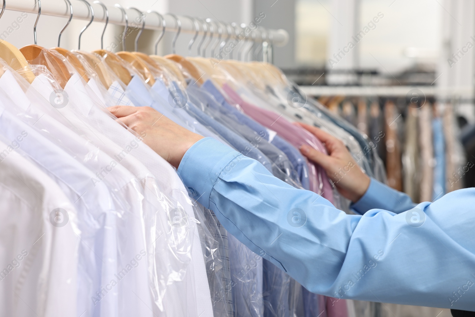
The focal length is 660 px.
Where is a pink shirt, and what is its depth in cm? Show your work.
Location: (290, 137)
Endpoints: (225, 84), (333, 202)
Apparent size = √((333 − 225)² + (202 − 84)²) = 160 px
Physical size ≈ 34.4 cm
Distance = focal length × physical size / apparent size = 660 × 34.4 / 160 = 141.9 cm
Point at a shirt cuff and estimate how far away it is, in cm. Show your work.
Location: (204, 167)
Endpoints: (190, 195), (217, 140)
Apparent size = √((217 − 190)² + (195 − 140)²) = 61 px
Physical size ≈ 9.9 cm
Distance = focal length × physical size / apparent size = 660 × 9.9 / 61 = 107.1 cm
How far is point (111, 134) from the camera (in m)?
1.077
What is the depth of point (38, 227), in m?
0.926
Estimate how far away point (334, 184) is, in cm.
142.2
